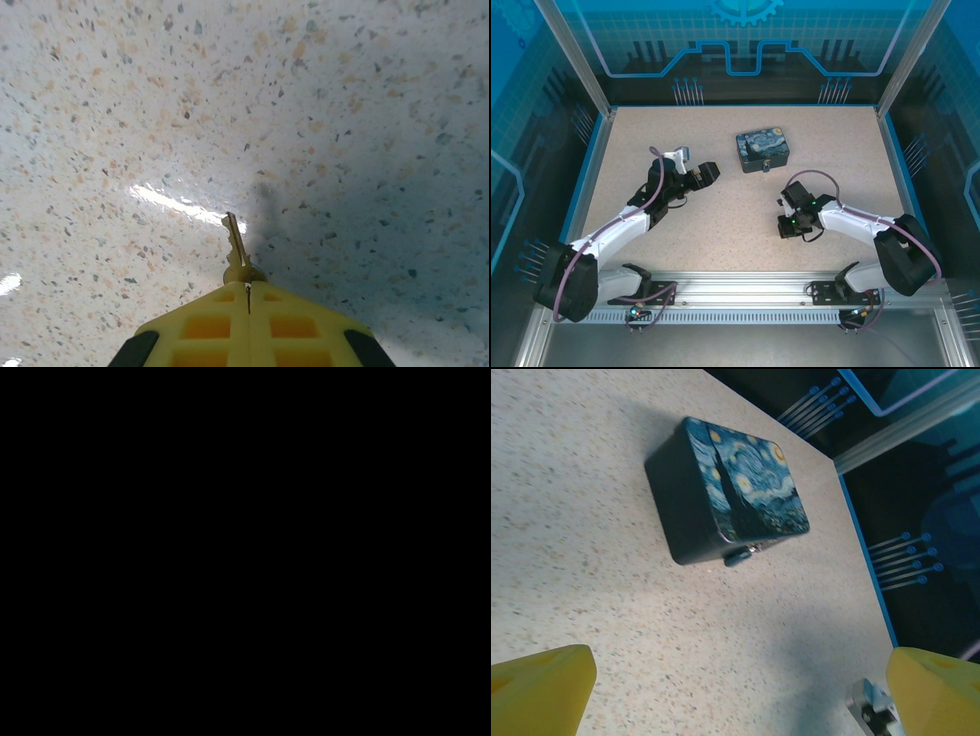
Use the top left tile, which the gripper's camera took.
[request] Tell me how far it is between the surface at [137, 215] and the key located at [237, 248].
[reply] Approximately 4.1 cm
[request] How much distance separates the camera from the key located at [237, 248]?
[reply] Approximately 10.1 cm
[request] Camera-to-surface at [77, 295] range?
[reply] Approximately 13.3 cm
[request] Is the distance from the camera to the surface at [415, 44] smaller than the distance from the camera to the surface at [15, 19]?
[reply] Yes
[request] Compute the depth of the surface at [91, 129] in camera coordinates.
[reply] Approximately 10.8 cm
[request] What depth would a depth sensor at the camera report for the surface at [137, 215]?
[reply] Approximately 11.2 cm
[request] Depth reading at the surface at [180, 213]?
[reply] Approximately 10.6 cm
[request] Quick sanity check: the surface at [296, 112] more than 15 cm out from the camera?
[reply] No
